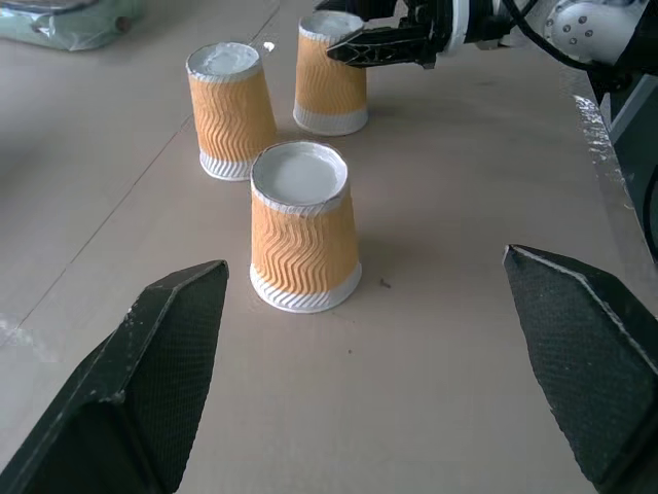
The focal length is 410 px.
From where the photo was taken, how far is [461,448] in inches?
8.07

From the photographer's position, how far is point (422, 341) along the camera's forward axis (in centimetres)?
24.1

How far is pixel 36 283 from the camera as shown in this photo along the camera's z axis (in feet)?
0.85

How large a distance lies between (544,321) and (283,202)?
0.460ft

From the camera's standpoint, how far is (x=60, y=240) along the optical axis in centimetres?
28.3

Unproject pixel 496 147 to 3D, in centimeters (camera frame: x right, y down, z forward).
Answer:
(14.6, -8.8, 35.5)

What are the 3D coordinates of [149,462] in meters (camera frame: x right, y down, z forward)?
(-0.028, 0.033, 0.062)

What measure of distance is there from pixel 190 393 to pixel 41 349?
0.21 meters

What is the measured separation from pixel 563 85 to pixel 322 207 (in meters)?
0.36

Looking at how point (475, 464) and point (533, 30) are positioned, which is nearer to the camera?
point (475, 464)

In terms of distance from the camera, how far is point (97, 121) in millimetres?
369

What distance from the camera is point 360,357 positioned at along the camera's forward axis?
23.5cm

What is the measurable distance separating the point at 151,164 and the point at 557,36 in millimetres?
339

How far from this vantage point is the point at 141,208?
30.4cm

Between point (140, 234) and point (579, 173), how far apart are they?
351mm

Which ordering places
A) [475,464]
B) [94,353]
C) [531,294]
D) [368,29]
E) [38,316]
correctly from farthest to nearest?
1. [368,29]
2. [38,316]
3. [475,464]
4. [531,294]
5. [94,353]

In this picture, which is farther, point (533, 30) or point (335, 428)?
point (533, 30)

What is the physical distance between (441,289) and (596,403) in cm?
19.8

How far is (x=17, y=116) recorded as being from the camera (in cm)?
37.2

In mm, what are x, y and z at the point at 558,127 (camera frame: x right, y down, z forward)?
(214, -113, 376)

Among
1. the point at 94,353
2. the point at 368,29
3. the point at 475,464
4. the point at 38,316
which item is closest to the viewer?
the point at 94,353

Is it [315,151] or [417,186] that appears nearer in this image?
[315,151]

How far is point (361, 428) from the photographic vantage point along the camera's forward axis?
210mm
